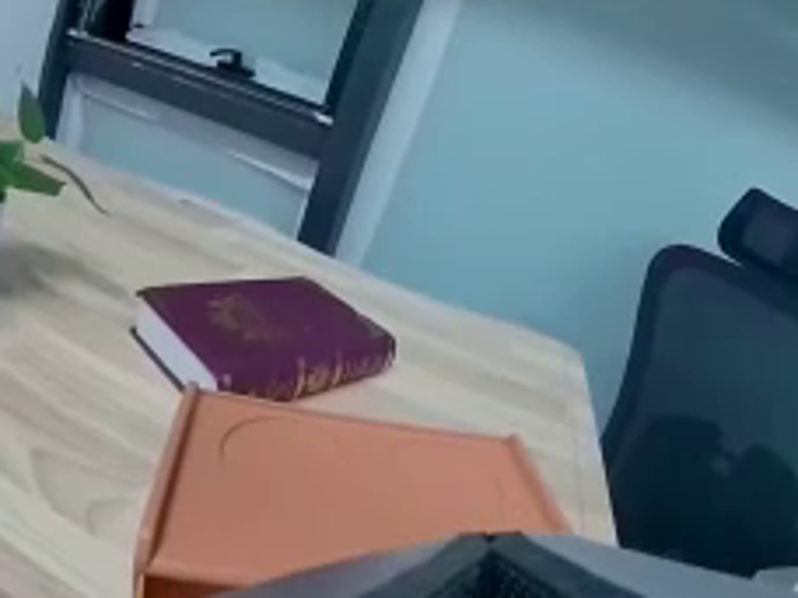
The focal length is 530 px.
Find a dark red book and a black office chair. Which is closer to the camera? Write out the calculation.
Dark red book: at (267, 330), depth ~ 48.7 cm
Black office chair: at (754, 407), depth ~ 84.1 cm
Comparison: 48.7 < 84.1
Answer: dark red book
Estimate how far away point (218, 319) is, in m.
0.465
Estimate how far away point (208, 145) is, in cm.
124.1
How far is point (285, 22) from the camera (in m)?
1.268
